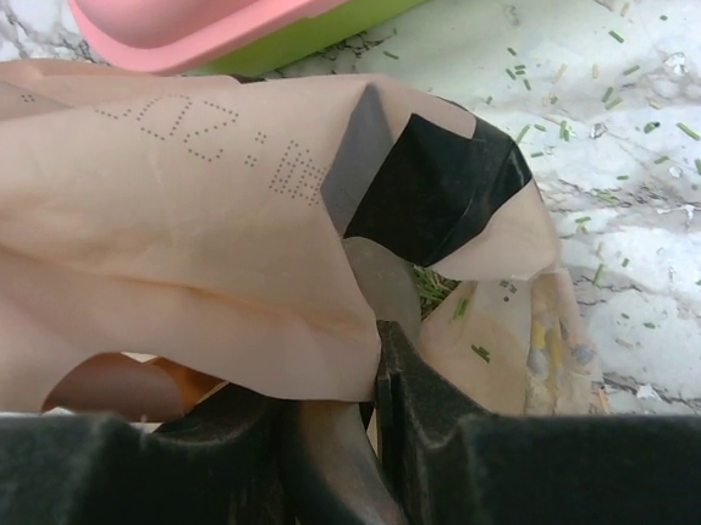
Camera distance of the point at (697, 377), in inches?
The point at (697, 377) sits about 8.7 inches away.
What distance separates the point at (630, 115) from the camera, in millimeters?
Depth: 235 millimeters.
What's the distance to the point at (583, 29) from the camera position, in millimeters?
Depth: 244 millimeters.
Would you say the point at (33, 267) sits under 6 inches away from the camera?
Yes
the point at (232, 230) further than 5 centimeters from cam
Yes
